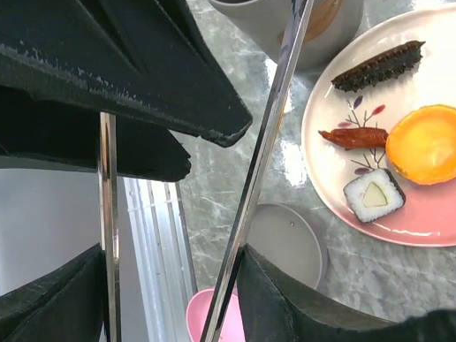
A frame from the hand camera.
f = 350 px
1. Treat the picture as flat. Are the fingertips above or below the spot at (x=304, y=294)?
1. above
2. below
1
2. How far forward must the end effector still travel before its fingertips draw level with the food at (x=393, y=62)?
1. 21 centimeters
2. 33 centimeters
1
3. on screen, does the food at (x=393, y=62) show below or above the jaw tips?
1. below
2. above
2
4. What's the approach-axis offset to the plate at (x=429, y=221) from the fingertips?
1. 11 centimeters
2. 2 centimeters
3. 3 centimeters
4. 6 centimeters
1
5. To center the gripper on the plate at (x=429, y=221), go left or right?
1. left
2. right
2
